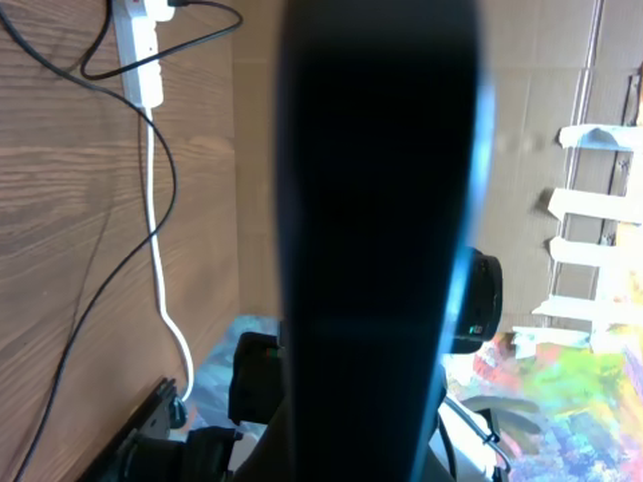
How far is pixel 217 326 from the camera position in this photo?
93.5 centimetres

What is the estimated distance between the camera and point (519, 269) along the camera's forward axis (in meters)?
1.02

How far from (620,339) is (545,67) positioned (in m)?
0.67

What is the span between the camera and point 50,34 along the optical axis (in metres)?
0.42

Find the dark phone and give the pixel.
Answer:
(379,201)

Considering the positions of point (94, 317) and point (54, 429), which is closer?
point (54, 429)

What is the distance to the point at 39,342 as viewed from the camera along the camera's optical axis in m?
0.42

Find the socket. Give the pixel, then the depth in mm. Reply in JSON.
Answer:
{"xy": [142, 54], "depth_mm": 539}

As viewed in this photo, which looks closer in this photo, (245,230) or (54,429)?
(54,429)

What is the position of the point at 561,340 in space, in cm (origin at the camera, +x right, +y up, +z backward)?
(59.2, -24.6, -105.1)

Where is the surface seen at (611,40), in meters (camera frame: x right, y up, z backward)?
(0.605, 0.418, -0.885)

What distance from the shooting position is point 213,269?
2.925ft

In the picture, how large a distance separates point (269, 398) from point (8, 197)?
325 mm

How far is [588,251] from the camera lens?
98.8 centimetres

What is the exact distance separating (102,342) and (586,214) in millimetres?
988

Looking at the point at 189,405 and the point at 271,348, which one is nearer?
the point at 271,348

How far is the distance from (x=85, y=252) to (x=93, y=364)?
0.441ft

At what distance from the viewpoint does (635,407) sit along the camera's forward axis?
1071mm

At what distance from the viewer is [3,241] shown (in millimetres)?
379
